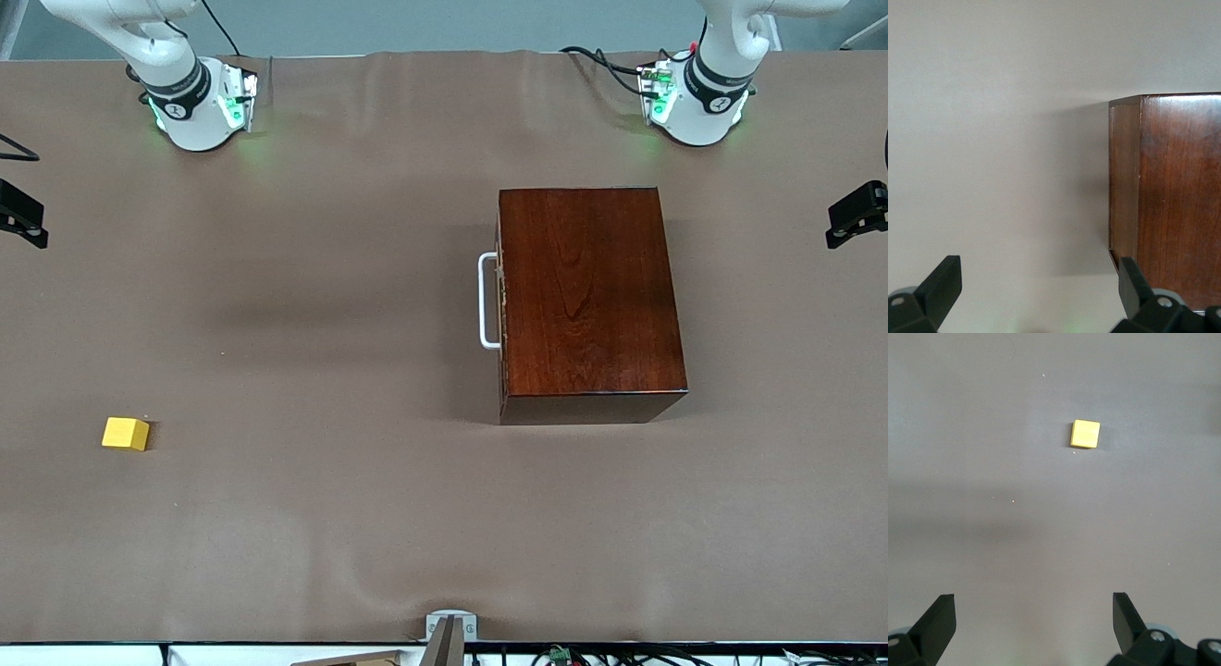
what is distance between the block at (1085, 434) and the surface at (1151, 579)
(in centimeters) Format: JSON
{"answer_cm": 37.2}
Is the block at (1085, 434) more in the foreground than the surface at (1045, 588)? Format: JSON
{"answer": true}
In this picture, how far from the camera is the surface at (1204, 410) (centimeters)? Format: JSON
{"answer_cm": 57.4}
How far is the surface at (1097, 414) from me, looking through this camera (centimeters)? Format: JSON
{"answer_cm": 57.4}
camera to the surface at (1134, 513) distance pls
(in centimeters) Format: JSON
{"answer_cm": 60.9}
